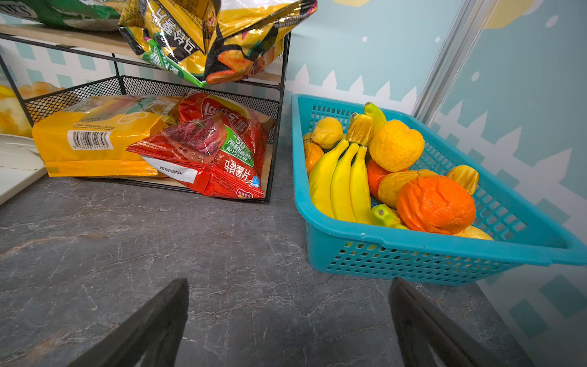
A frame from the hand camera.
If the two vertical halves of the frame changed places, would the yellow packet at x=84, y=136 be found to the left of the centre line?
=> no
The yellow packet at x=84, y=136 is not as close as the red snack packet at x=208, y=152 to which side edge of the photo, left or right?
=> right
